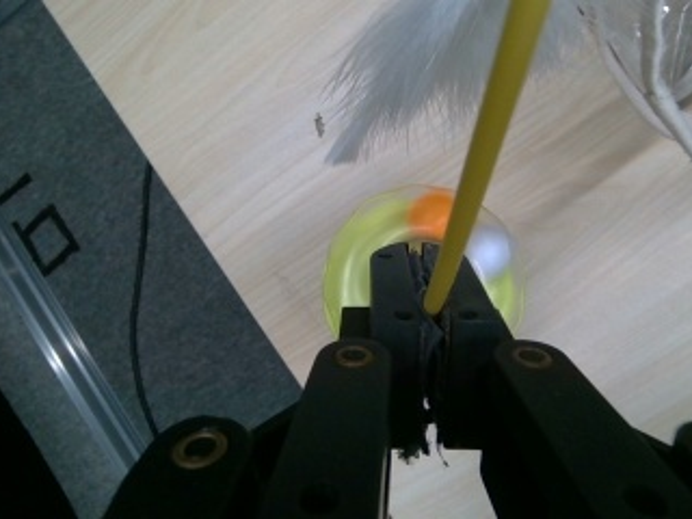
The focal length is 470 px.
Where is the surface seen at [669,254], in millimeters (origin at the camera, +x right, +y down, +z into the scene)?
(199, -3, 276)

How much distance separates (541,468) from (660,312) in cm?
28.1

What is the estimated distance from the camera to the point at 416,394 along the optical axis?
8.7 cm

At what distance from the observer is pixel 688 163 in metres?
0.272

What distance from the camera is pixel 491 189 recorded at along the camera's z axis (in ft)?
0.965

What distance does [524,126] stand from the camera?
289 mm

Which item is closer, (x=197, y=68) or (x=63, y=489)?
(x=197, y=68)

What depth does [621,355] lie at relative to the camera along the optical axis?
0.283 metres

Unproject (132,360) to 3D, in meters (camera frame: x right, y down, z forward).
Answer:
(-0.458, 0.217, 1.040)

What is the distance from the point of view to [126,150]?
1.022 m

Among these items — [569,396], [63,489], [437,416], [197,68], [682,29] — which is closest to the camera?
[569,396]

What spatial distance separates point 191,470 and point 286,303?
0.268 metres

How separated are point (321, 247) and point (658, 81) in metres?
0.208

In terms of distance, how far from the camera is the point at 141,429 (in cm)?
104.7

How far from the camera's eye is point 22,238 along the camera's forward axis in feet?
3.529

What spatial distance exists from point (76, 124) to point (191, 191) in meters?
0.888

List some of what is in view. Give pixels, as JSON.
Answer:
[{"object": "orange ball", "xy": [431, 213]}, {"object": "white ball", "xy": [494, 254]}, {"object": "thin yellow flexible wand", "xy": [478, 152]}]

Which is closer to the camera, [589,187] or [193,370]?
[589,187]
